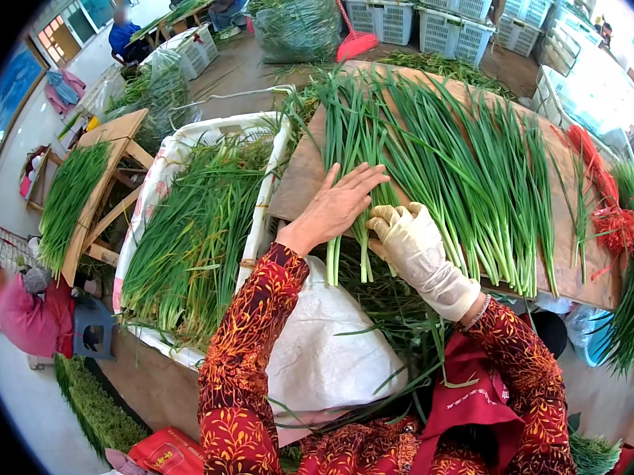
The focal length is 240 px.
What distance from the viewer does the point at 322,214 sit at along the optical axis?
31.5 centimetres

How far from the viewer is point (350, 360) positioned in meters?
0.327

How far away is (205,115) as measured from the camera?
1.274m

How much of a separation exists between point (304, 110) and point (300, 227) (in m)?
0.407

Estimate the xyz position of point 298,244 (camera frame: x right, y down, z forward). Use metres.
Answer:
(-0.023, 0.009, 0.301)

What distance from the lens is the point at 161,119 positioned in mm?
1046

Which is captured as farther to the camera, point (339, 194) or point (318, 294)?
point (318, 294)

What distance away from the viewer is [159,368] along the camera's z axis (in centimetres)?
83.0

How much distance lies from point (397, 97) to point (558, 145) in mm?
420

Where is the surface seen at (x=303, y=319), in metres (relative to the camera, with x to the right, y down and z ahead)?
(-0.021, 0.124, 0.355)

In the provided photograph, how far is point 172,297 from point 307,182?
0.488m

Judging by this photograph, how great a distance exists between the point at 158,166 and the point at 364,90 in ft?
2.163

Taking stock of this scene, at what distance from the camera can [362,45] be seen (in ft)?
3.862

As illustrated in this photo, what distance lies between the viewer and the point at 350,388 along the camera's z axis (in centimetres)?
29.7

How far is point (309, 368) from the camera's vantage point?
32.2 cm

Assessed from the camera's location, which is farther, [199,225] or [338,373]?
[199,225]

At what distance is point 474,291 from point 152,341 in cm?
67.7

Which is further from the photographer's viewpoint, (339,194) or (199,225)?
(199,225)

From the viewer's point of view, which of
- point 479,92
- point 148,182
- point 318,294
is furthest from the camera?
point 148,182

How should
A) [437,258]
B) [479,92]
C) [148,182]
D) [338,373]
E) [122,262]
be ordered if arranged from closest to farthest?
1. [437,258]
2. [338,373]
3. [479,92]
4. [122,262]
5. [148,182]

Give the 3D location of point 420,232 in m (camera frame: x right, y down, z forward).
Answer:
(0.125, -0.006, 0.276)

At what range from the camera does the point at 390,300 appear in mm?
522

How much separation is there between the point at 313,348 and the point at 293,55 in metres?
1.533
